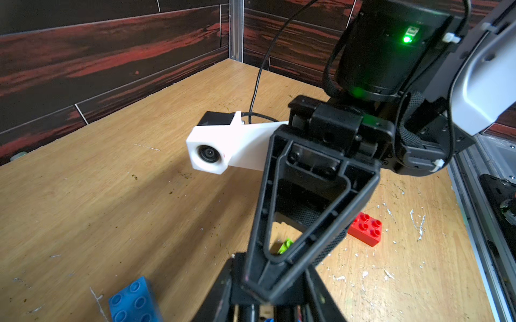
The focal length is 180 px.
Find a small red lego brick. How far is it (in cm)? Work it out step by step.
Pixel: (366, 227)
Edge pixels: (361, 240), (373, 218)
Apparent span = √((373 − 361)² + (240 − 218)²) = 25 px
Physical span ≈ 3.6 cm
Distance = focal length × physical span ÷ apparent span = 180 × 3.6 ÷ 25 = 25.9 cm
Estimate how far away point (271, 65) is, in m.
0.665
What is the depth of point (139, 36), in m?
0.392
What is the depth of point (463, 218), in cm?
31.3
